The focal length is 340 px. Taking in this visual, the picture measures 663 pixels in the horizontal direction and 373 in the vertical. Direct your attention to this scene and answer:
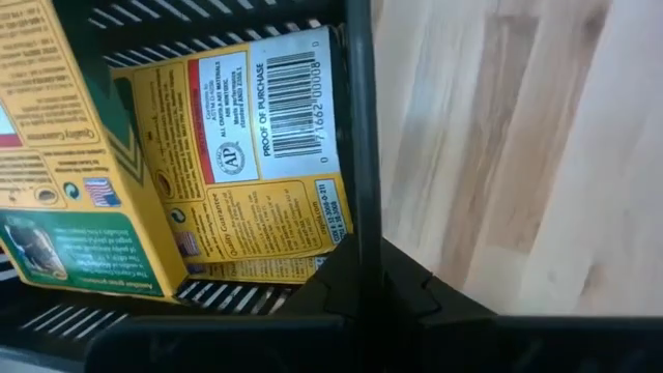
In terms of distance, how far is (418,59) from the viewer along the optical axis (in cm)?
30.3

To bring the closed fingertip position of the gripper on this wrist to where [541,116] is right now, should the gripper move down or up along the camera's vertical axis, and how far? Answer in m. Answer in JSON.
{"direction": "up", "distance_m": 0.079}

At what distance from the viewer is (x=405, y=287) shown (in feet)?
0.227

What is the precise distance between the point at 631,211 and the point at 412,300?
0.287 meters

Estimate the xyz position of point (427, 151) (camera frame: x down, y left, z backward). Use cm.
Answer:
(-3.5, -8.7, -31.0)

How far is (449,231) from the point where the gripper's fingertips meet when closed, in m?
0.225

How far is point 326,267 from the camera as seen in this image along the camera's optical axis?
0.259 feet

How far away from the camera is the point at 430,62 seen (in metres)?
0.300

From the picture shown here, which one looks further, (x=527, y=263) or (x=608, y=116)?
(x=527, y=263)

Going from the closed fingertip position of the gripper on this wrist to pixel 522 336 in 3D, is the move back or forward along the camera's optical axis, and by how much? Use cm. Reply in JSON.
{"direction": "back", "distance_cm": 7.5}

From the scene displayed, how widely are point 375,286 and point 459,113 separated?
0.843ft

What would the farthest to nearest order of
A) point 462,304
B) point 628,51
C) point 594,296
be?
point 594,296
point 628,51
point 462,304

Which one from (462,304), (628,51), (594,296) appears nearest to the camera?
(462,304)

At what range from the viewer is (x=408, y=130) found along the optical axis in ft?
1.032

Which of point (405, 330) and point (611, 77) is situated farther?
point (611, 77)

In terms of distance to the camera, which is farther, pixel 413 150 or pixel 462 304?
pixel 413 150

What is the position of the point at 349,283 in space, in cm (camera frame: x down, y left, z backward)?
(2.0, -0.3, -7.1)

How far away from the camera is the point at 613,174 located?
25.7cm

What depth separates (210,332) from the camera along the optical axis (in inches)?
1.35

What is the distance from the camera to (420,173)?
315 mm

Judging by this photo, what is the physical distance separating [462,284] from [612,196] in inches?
5.46

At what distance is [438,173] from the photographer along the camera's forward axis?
30.9cm

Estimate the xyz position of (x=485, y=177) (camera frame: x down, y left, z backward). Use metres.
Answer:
(-0.011, -0.133, -0.293)

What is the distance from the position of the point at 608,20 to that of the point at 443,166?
159mm

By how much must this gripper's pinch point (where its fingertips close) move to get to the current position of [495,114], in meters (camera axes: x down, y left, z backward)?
(-0.083, -0.128, -0.175)
